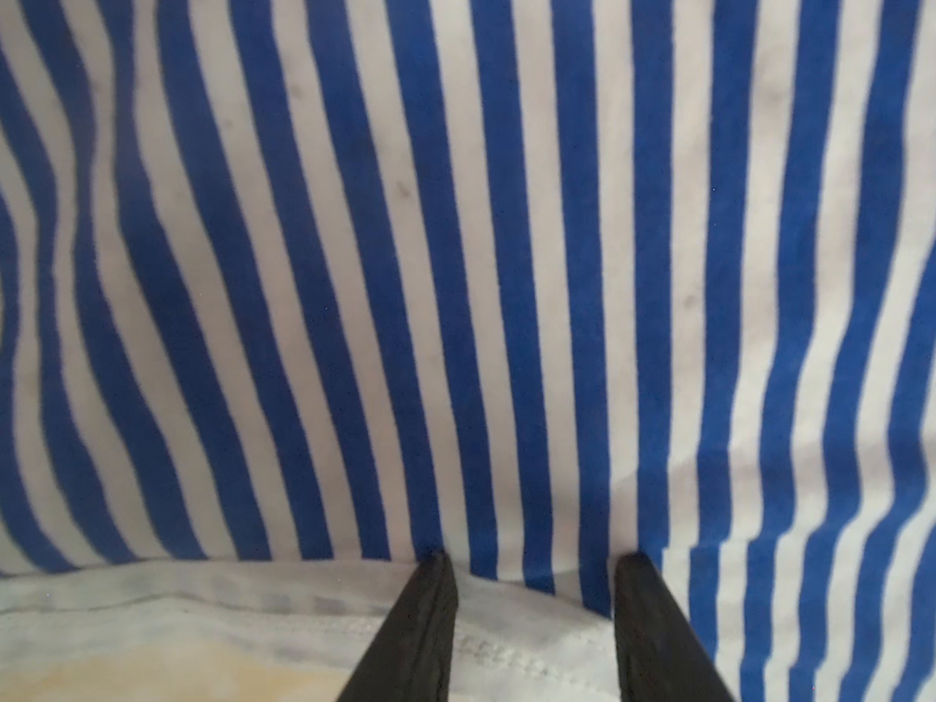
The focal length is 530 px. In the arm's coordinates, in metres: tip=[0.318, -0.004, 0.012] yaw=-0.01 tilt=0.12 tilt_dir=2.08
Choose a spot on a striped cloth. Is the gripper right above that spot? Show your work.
Striped cloth: pixel (531, 201)
Spot straight below the gripper: (523, 585)
Offset right in the picture ~ 0.001 m
Offset up in the picture ~ 0.065 m
Picture right, in the arm's axes = (cos(yaw), sin(yaw)) = (cos(-0.01), sin(-0.01)) = (1.000, -0.010)
Picture up, in the arm's axes = (-sin(yaw), cos(yaw)) = (0.010, 1.000)
Move = offset right * picture right + offset up * picture up = 0.001 * (1.000, -0.010) + 0.065 * (0.010, 1.000) = (0.002, 0.065) m
New position = tip + move = (0.318, -0.004) + (0.002, 0.065) = (0.320, 0.061) m
Length of the move = sqrt(0.002**2 + 0.065**2) = 0.065 m
Lined up (within 0.02 m)? 0.065 >= 0.02, so no
